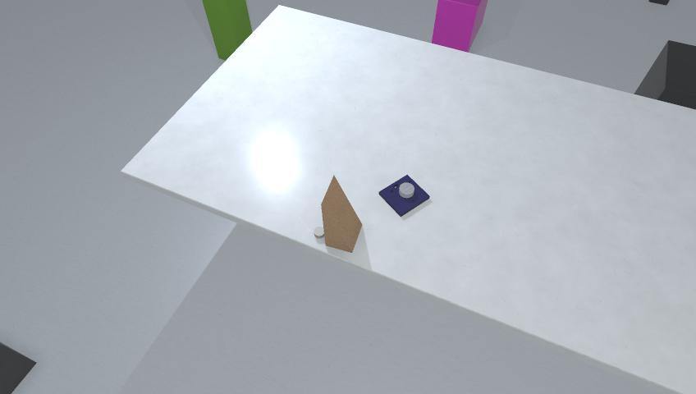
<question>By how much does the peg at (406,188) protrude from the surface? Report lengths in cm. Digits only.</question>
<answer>1.5</answer>
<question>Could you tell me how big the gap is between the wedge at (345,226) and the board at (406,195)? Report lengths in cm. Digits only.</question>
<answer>8.7</answer>
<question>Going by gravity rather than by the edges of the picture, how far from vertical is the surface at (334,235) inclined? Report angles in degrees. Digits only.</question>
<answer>0</answer>
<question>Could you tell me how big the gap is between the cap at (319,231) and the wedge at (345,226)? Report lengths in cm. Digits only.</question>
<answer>1.0</answer>
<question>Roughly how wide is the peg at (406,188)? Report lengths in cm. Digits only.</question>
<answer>3.7</answer>
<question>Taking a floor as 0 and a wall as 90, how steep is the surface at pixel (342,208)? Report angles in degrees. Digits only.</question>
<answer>69</answer>
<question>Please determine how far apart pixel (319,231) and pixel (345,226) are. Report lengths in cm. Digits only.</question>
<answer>7.9</answer>
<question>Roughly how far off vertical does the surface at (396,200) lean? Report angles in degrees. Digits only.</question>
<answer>89</answer>
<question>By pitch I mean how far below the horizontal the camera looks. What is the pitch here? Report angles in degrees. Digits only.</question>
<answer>54</answer>
